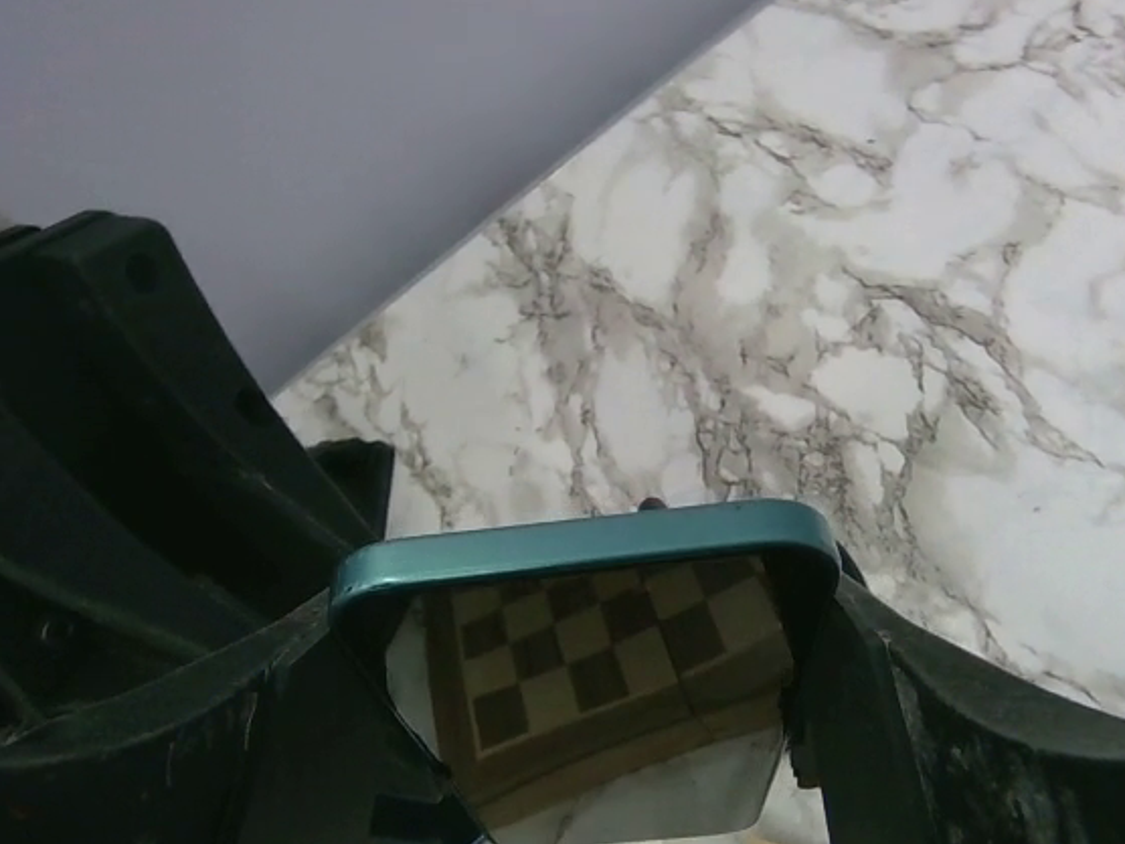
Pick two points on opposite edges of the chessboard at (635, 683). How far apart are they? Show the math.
Actual size: about 5.7 cm
Edge pixels: (433, 708), (790, 665)
Apparent size = sqrt((790 - 433)^2 + (708 - 665)^2) = 360 px
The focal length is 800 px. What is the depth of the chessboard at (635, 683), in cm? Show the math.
Distance = focal length * actual size / apparent size = 800 * 5.7 / 360 = 12.7 cm
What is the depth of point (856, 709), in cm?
10.2
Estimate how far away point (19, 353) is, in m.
0.144
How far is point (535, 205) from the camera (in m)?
0.529
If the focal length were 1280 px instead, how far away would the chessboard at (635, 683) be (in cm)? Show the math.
Distance = focal length * actual size / apparent size = 1280 * 5.7 / 360 = 20.3 cm
